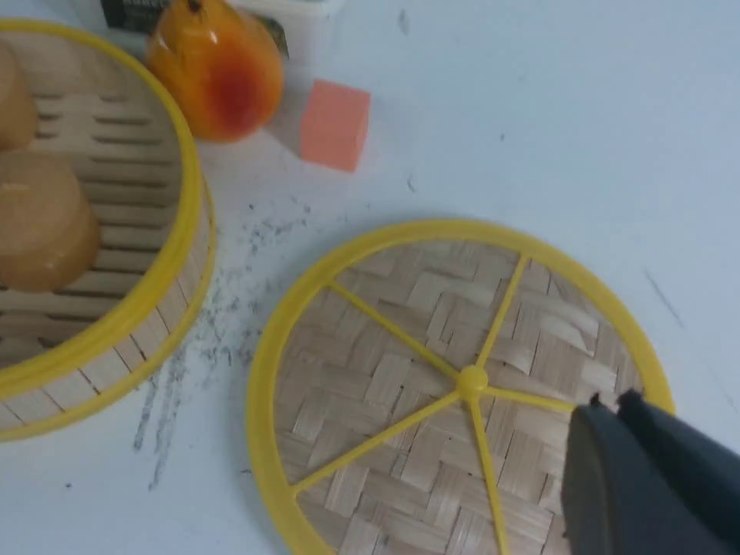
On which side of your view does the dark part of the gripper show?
The lower right
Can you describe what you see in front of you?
I see a pale surface with a round woven lid that has a yellow rim and spokes. To the left is a yellow-rimmed steamer basket holding brownish bun-like items. Near the top are an orange-and-red fruit-like object, a pinkish-orange block and part of a white container.
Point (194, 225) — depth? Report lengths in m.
0.361 metres.
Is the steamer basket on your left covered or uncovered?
The steamer basket is uncovered.
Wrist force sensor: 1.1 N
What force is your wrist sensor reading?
1.1 N
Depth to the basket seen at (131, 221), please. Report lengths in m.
0.393 metres.
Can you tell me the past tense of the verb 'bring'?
Brought
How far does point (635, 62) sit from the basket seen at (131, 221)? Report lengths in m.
0.362 metres.
